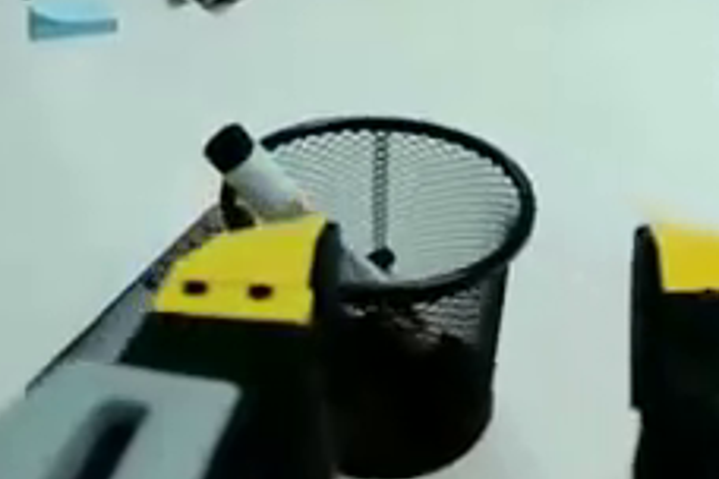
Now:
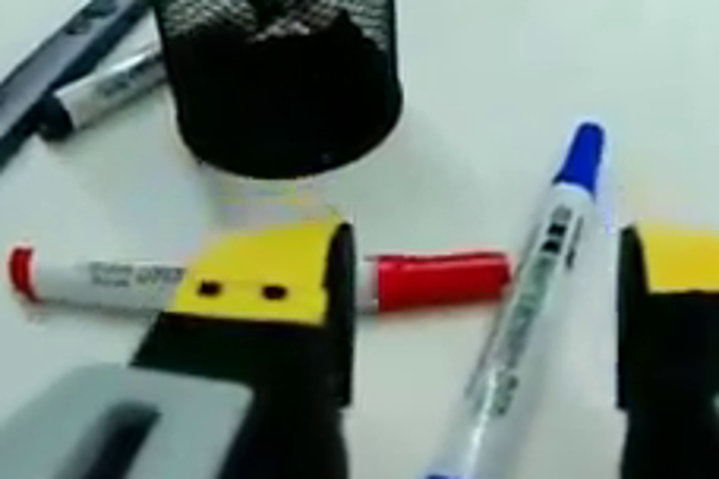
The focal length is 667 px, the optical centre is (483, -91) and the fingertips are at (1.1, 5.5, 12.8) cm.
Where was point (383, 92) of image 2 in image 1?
[473, 407]
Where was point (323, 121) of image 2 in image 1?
[402, 429]
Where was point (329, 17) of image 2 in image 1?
[430, 342]
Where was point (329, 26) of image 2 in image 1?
[428, 350]
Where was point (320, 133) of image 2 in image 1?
[399, 440]
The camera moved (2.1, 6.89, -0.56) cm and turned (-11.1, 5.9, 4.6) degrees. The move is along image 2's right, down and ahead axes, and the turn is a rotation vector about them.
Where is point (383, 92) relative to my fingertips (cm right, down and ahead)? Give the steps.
In image 1: (473, 407)
Lens distortion: too large to triangulate
Depth ≈ 20.4 cm
Right of the camera ≈ -3.2 cm
Down from the camera ≈ 5.8 cm
From the fingertips = (right, down, depth) − fingertips = (-3.2, 5.8, 20.4) − (1.1, 5.5, 12.8) = (-4.3, 0.3, 7.6) cm
Between the fingers? no
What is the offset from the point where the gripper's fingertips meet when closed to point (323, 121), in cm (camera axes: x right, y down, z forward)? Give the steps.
In image 1: (402, 429)
Lens distortion: too large to triangulate
Depth ≈ 18.5 cm
Right of the camera ≈ -4.7 cm
Down from the camera ≈ 6.2 cm
From the fingertips = (right, down, depth) − fingertips = (-4.7, 6.2, 18.5) − (1.1, 5.5, 12.8) = (-5.8, 0.7, 5.7) cm
Between the fingers? no
